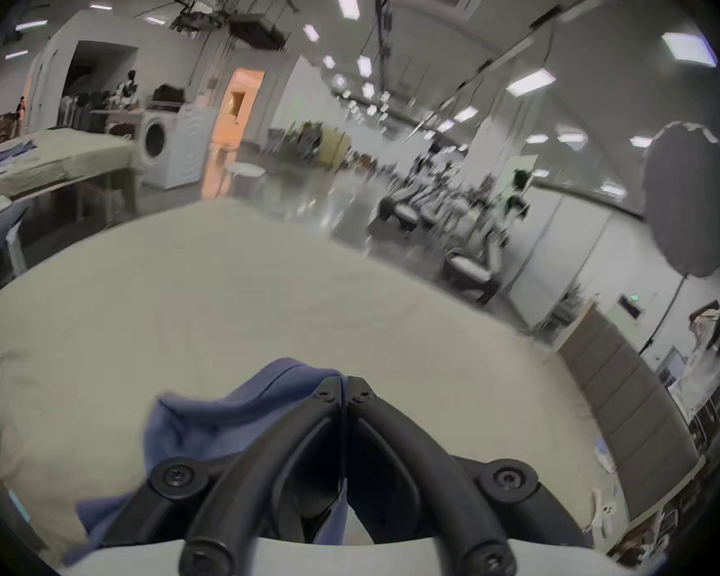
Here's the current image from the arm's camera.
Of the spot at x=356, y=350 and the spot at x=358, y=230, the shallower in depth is the spot at x=356, y=350.
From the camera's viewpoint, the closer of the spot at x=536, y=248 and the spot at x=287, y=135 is the spot at x=536, y=248.
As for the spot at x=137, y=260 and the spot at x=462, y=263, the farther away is the spot at x=462, y=263.
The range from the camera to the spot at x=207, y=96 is 4.42 metres.
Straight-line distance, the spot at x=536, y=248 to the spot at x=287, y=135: 6.97 metres.
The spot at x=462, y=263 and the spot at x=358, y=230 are 1.45 metres apart.
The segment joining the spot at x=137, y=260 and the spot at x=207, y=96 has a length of 7.84 metres.
